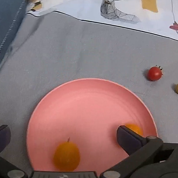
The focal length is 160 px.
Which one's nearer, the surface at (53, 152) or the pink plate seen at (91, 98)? surface at (53, 152)
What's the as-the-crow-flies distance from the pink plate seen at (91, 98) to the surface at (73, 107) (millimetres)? 34
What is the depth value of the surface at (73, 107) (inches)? 10.2
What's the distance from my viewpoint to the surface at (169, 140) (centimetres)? 26.1
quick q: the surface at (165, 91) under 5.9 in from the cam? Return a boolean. false
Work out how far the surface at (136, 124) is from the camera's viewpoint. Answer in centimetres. 25.8
